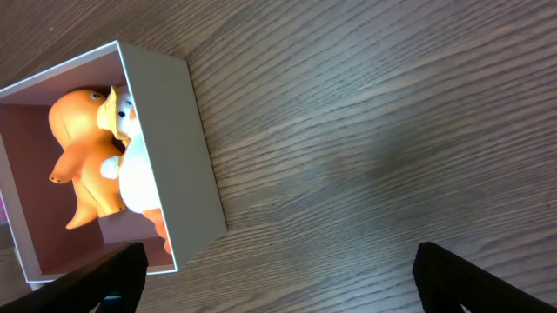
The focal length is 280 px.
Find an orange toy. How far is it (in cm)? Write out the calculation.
Position in the image: (85, 140)
Opposite edges: (65, 96), (100, 217)
Span in the image = sqrt((100 - 65)^2 + (217 - 96)^2) = 126 px
True span: about 13.0 cm
Distance = focal length * true span / span in the image = 280 * 13.0 / 126 = 28.9 cm
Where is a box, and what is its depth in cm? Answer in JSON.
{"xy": [57, 249], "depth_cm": 30.4}
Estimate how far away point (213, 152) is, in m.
0.308
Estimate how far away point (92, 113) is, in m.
0.287
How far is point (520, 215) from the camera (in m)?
0.231
